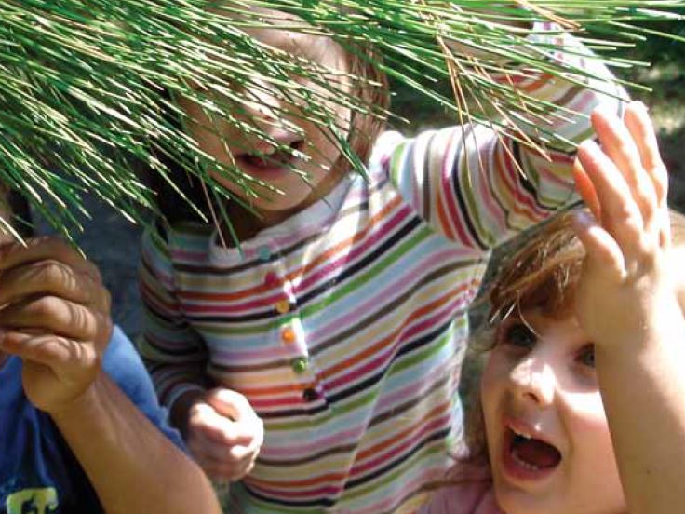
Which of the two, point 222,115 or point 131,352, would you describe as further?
point 131,352

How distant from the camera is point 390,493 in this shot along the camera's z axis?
4.38 feet

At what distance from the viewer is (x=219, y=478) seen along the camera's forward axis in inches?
45.4

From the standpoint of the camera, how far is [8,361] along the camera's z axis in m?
1.07

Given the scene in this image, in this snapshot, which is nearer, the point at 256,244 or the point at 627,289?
the point at 627,289

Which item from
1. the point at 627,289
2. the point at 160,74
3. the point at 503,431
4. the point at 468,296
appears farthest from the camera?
the point at 468,296

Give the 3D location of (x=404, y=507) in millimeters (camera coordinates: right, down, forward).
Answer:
(67, 273, 1378)

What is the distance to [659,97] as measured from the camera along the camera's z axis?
10.5 feet

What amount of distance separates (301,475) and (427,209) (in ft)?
1.05

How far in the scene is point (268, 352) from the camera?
1220mm

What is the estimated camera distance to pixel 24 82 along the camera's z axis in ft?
1.88

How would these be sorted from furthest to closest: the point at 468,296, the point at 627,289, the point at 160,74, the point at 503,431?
the point at 468,296
the point at 503,431
the point at 627,289
the point at 160,74

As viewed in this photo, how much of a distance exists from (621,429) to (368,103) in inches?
11.7

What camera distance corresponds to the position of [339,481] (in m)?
1.30

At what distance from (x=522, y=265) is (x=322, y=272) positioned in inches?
7.5

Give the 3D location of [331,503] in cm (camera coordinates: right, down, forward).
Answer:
(-1, 26, 132)

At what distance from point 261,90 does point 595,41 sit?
17 cm

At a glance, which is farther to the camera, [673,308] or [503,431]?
[503,431]

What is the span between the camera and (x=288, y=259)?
1200 millimetres

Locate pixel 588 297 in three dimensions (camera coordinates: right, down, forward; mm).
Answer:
(157, 26, 819)

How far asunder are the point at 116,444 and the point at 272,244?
31 cm

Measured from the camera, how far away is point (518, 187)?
1075mm

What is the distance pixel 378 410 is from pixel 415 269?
161mm
